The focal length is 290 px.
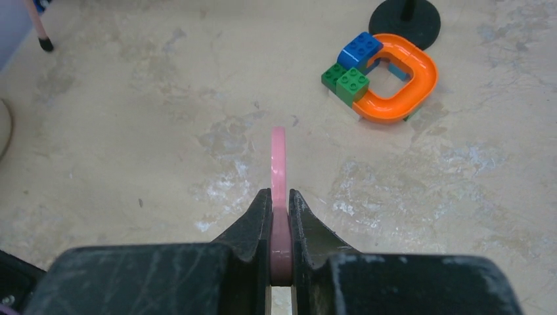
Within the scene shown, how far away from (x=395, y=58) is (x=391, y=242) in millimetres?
260

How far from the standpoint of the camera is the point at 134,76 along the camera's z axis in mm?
523

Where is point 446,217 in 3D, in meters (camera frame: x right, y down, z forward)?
(0.209, 0.072, 0.365)

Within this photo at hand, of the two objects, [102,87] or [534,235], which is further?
[102,87]

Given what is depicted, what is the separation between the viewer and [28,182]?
1.593 ft

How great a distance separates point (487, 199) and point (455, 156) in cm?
6.7

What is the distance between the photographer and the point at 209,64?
1.653ft

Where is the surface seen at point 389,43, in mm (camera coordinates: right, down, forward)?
(158, -177, 425)

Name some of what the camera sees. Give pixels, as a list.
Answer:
- brush [278, 163]

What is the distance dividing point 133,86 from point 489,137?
58.1 cm

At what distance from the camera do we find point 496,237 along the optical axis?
1.144 ft

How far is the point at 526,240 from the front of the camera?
343 mm

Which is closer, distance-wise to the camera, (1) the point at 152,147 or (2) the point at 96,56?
(1) the point at 152,147

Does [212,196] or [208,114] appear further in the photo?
[208,114]

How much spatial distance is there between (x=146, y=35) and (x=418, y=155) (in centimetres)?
53.8

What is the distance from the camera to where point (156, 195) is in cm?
43.9

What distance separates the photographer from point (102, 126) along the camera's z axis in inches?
19.64

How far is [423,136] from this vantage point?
1.323 feet
